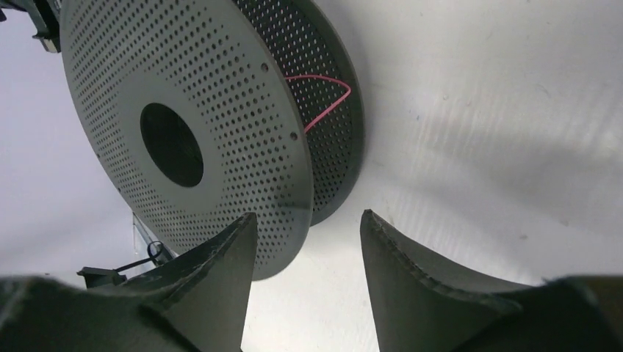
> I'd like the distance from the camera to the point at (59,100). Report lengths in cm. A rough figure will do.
58 centimeters.
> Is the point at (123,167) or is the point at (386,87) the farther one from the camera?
The point at (123,167).
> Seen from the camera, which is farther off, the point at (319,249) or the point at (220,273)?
The point at (319,249).
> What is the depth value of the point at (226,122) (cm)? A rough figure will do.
15 centimeters.
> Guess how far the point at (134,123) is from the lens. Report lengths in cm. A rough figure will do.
20 centimeters.
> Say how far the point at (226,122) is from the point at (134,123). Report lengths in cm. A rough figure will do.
8 centimeters.
